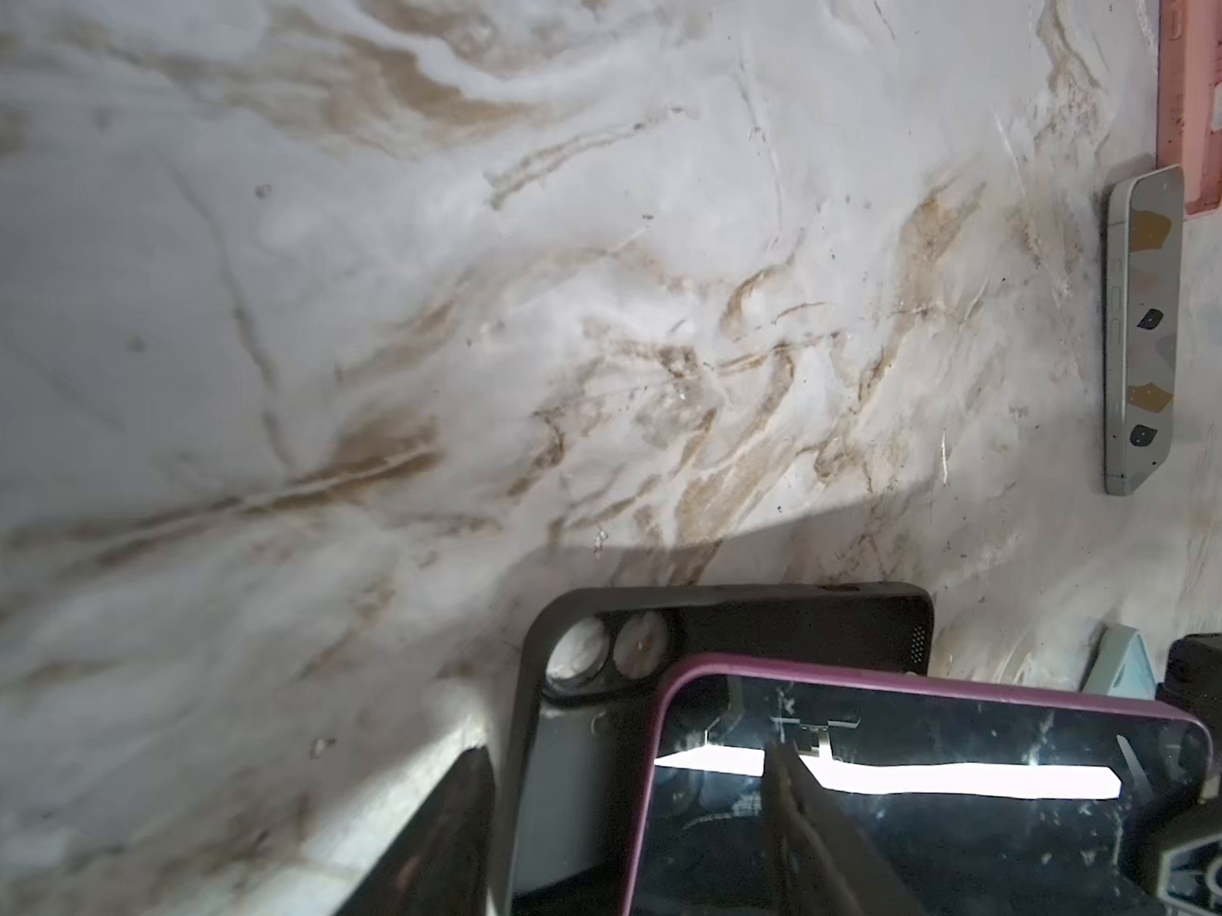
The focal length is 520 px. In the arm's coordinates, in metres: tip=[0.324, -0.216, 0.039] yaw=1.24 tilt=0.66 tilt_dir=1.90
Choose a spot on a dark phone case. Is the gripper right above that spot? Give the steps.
Dark phone case: at (577, 760)
Spot straight below the gripper: (559, 713)
Gap right in the picture ≈ 0.005 m
Gap up in the picture ≈ -0.012 m
Picture right, in the arm's axes = (cos(yaw), sin(yaw)) = (cos(1.24), sin(1.24)) = (0.325, 0.946)
Picture up, in the arm's axes = (-sin(yaw), cos(yaw)) = (-0.946, 0.325)
Move = gap right · picture right + gap up · picture up = 0.005 · (0.325, 0.946) + (-0.012) · (-0.946, 0.325) = (0.013, 0.001) m
Target = tip + move = (0.324, -0.216) + (0.013, 0.001) = (0.337, -0.215) m
Distance to move = √(0.013² + 0.001²) = 0.013 m
Lined up (within 0.02 m)? 0.013 < 0.02, so yes
